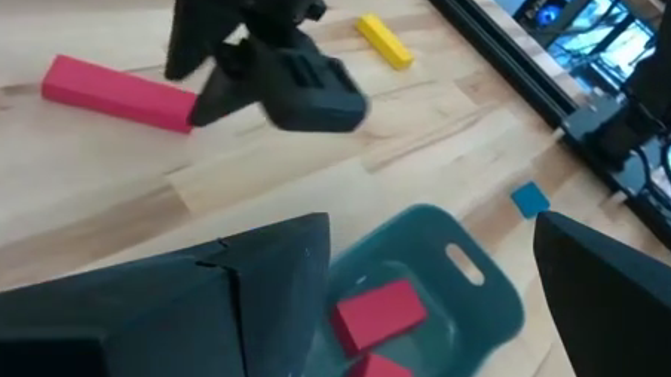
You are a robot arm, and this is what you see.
remaining stroke from the jaw tips to the blue block @ (530, 201)	34.5 centimetres
forward gap from the fingertips along the approach axis to the red block @ (82, 85)	20.5 centimetres
the blue block @ (530, 201) left/right from fingers	right 13.2 centimetres
